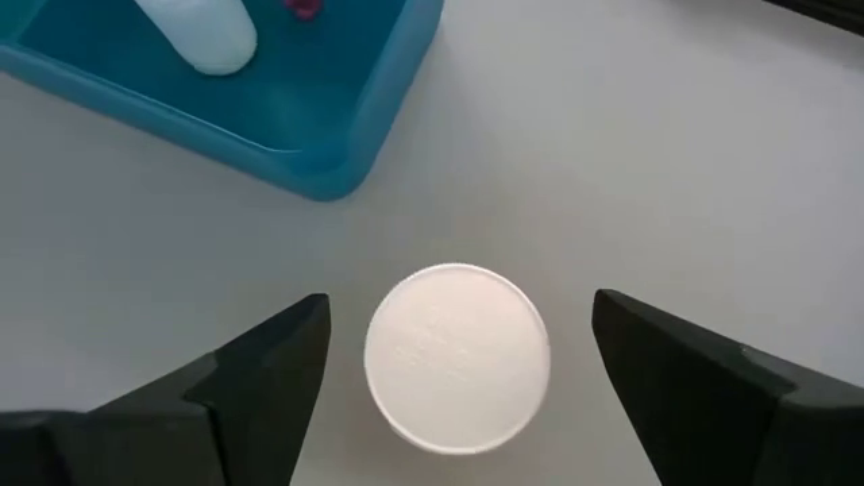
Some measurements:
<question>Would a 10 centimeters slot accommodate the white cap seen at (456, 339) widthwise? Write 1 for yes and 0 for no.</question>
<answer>1</answer>
